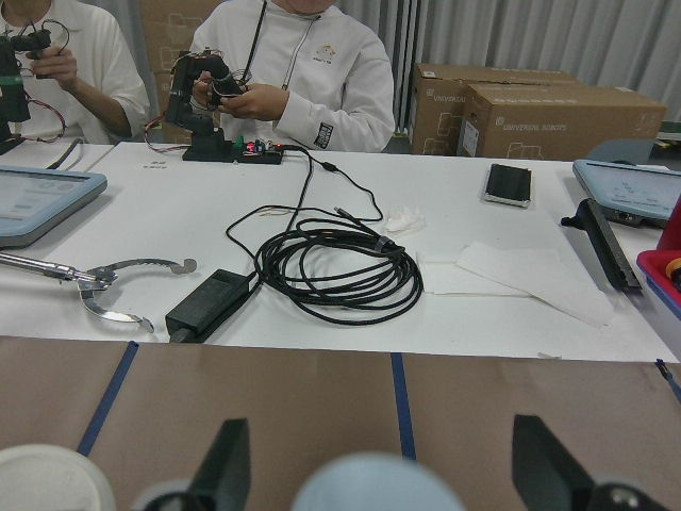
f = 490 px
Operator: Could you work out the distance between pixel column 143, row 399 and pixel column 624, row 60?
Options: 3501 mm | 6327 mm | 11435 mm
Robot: 3501 mm
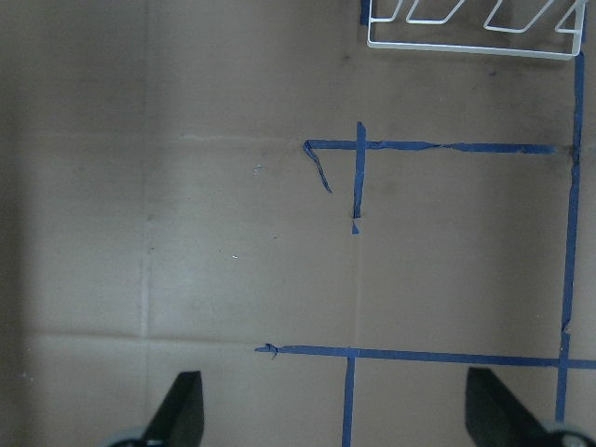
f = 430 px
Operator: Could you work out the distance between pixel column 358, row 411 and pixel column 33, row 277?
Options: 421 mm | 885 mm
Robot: 421 mm
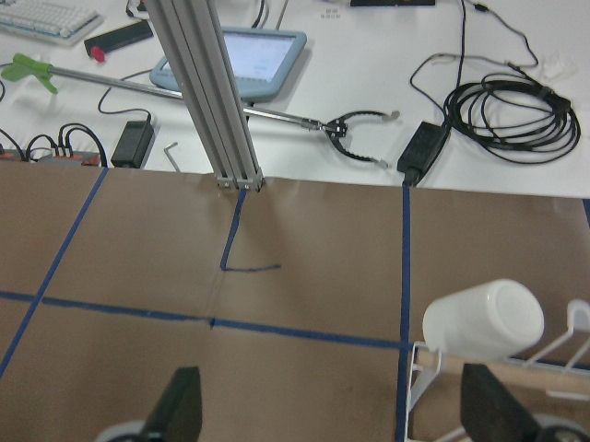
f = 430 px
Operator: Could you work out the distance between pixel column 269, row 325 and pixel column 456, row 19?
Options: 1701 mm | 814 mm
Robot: 814 mm
